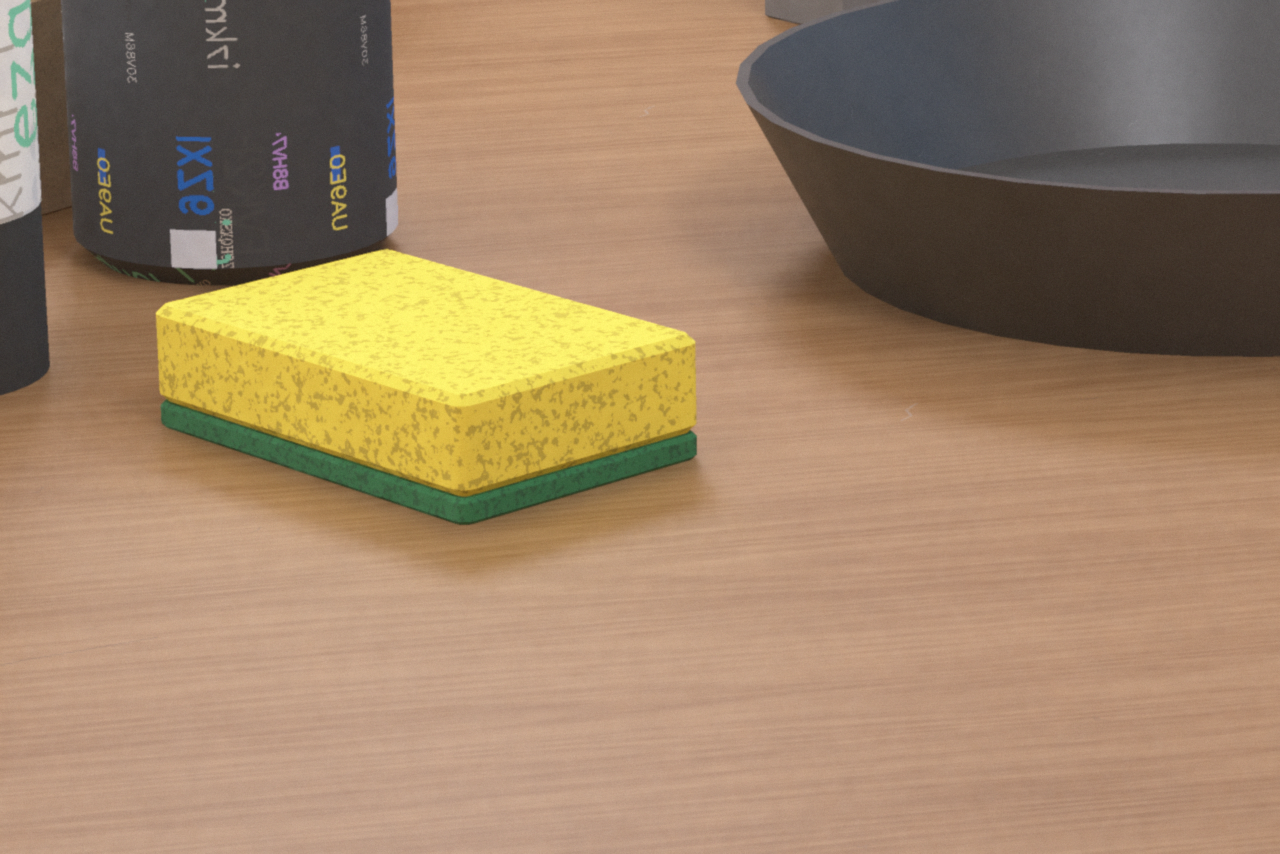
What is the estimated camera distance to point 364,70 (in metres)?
1.278

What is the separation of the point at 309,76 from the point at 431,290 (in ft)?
0.389

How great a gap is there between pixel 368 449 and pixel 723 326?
5.92 inches

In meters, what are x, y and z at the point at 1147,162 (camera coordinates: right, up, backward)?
(0.133, 0.069, -1.363)

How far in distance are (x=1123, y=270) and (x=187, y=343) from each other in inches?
8.44

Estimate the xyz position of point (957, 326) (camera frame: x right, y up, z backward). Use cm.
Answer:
(7.5, 2.4, -123.1)

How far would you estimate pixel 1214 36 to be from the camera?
1.388 meters

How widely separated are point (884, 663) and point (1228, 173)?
0.376 meters

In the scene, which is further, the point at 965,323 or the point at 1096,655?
the point at 965,323

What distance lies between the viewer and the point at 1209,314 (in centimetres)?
119.4

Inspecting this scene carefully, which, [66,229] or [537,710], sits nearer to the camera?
[537,710]

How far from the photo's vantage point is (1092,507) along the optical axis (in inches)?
43.20

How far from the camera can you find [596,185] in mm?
1367

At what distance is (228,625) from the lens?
3.398 ft

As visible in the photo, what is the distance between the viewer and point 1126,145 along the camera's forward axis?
138.1 centimetres

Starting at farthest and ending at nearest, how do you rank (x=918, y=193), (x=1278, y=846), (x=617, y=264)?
1. (x=617, y=264)
2. (x=918, y=193)
3. (x=1278, y=846)

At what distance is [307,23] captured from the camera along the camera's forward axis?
1261 mm

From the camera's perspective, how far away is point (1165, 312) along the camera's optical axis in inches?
47.07

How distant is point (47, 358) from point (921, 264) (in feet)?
0.673

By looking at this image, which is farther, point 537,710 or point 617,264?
point 617,264

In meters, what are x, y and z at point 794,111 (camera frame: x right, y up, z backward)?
(0.039, 0.079, -1.311)

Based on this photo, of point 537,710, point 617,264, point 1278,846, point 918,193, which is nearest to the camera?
point 1278,846

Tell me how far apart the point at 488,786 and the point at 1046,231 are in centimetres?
29.1
